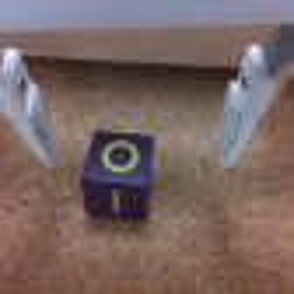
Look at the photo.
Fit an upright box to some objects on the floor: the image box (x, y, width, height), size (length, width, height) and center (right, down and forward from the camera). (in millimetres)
1. purple cube: [80, 130, 74, 90]; [36, 36, 34]; [-15, 17, 208] mm

